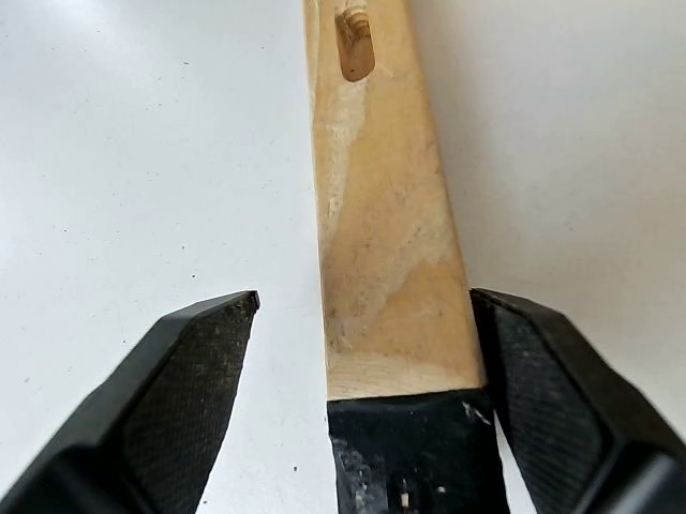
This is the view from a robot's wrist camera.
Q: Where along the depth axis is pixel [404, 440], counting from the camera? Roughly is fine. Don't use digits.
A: Seven centimetres
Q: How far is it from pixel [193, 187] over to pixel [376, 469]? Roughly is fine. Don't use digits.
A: Twelve centimetres
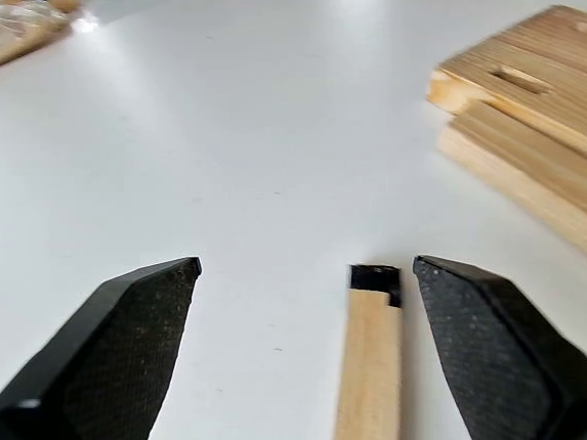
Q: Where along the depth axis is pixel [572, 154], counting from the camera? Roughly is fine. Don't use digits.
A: Seventeen centimetres
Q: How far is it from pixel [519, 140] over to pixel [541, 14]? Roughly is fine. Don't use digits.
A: Fifteen centimetres
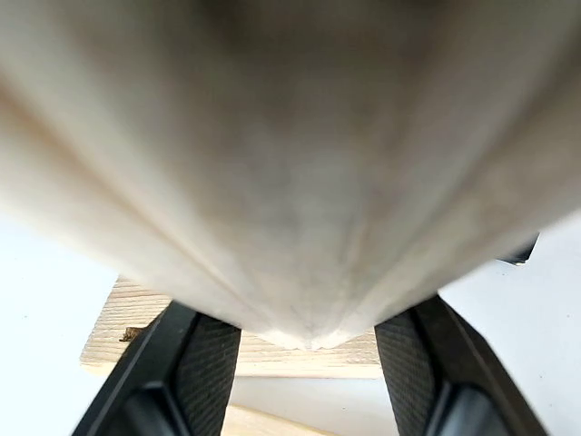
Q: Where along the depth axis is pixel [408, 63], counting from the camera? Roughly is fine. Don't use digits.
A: Three centimetres
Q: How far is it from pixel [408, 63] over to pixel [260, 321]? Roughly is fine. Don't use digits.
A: Six centimetres
